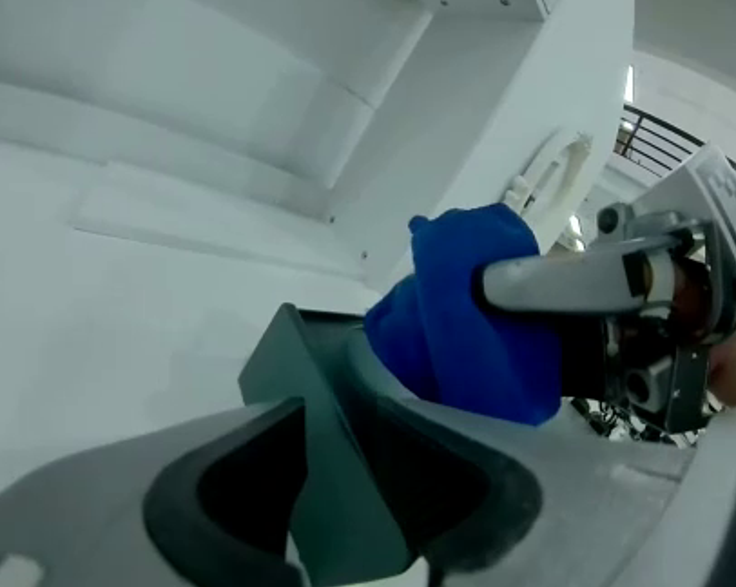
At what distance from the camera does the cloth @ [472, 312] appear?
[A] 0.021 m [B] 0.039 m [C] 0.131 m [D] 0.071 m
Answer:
C
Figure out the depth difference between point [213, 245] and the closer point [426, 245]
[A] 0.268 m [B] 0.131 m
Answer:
B
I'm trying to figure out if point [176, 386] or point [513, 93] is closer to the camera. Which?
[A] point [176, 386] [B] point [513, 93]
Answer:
A
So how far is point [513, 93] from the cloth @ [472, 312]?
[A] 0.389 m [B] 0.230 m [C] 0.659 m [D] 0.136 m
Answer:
A
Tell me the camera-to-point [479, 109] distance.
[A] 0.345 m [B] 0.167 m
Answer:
A
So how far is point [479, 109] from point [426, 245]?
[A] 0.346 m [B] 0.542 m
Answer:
A
